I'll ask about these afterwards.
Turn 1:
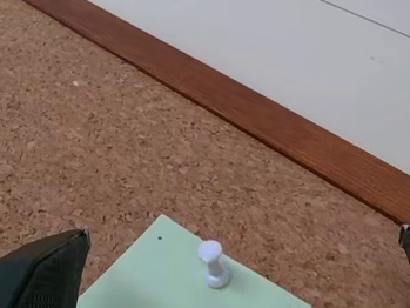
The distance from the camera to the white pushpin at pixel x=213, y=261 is 117 millimeters.
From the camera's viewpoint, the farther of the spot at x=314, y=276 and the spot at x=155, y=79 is the spot at x=155, y=79.
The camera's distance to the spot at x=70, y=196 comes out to 144 millimeters.
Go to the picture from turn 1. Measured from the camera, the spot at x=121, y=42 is 197 millimeters away.
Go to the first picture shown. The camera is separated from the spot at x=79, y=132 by 163 millimeters.
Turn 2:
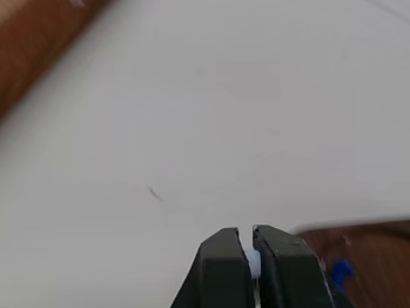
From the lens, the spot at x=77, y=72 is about 186 millimeters away.
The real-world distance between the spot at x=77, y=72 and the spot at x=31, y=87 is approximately 20 millimeters.
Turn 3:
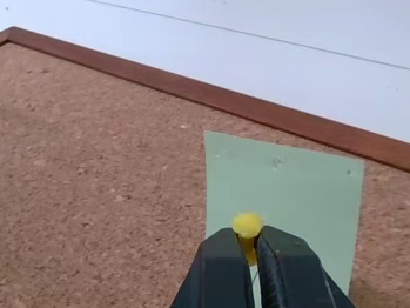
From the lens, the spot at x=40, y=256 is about 180 millimeters away.
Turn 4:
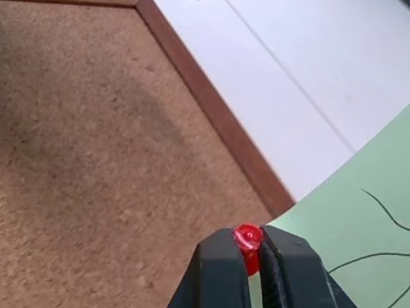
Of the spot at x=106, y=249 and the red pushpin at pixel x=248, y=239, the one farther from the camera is the spot at x=106, y=249.
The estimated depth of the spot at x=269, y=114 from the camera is 325 millimeters.
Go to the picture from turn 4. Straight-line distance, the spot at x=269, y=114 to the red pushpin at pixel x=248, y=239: 240 millimeters.
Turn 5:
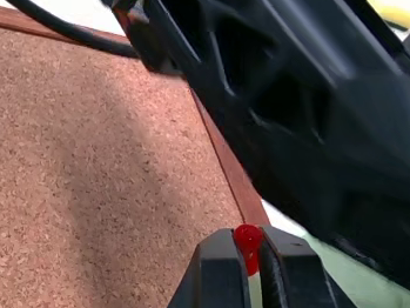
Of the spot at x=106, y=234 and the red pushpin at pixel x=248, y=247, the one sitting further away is the spot at x=106, y=234.
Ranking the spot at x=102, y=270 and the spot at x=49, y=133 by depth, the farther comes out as the spot at x=49, y=133.
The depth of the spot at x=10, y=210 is 191 millimeters.
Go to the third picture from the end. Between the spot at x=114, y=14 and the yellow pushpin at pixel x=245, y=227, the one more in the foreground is the yellow pushpin at pixel x=245, y=227.
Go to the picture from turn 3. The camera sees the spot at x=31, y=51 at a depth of 342 millimeters.
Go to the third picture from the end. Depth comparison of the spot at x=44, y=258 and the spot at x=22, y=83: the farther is the spot at x=22, y=83.
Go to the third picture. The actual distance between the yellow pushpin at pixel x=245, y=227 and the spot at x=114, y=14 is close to 359 millimeters.
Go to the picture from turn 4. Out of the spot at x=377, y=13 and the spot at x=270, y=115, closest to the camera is the spot at x=270, y=115.
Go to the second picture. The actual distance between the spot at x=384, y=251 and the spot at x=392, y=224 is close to 14 millimeters.
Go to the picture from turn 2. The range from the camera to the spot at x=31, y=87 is 174 millimeters.
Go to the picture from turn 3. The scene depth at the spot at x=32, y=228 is 193 millimeters.
